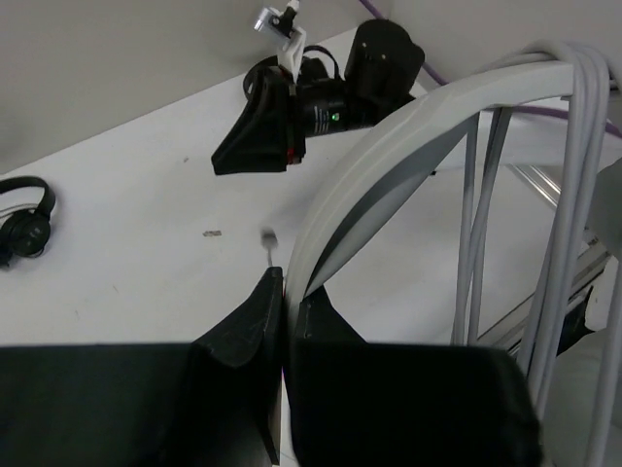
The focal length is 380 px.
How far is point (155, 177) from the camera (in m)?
0.697
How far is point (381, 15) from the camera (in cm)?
92.6
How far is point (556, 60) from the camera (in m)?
0.110
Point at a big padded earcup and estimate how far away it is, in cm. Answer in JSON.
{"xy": [24, 233], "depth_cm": 58.2}
